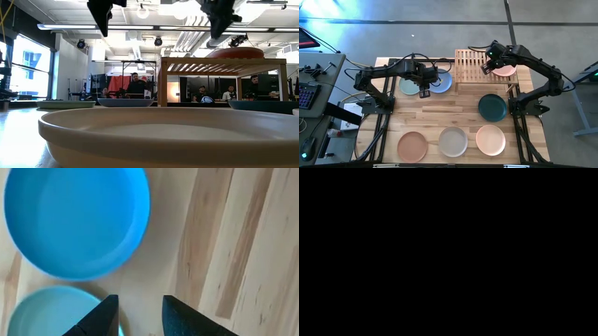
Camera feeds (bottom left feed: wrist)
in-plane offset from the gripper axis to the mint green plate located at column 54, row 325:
4.5 inches left, 6.2 inches down.
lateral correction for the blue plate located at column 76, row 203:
Left.
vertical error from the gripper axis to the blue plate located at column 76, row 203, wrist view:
0.8 inches up.
